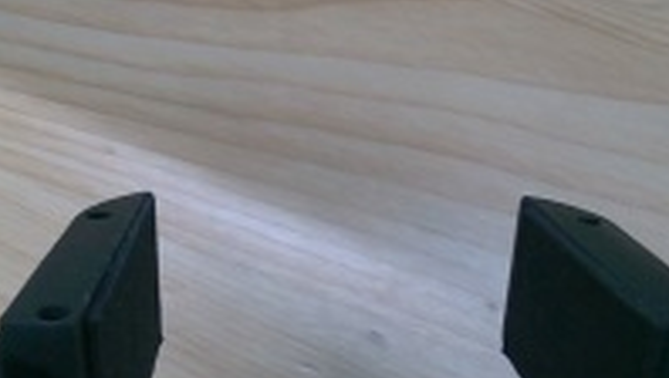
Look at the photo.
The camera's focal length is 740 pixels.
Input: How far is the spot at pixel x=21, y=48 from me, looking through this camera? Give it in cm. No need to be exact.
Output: 17 cm
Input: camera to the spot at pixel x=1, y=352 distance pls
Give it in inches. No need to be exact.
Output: 3 in
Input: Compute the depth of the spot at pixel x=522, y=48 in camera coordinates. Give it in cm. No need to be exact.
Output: 17 cm
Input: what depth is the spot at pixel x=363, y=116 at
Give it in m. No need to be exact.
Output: 0.16 m
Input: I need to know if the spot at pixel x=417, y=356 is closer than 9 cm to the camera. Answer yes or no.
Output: no
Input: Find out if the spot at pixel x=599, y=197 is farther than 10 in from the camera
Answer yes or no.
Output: no
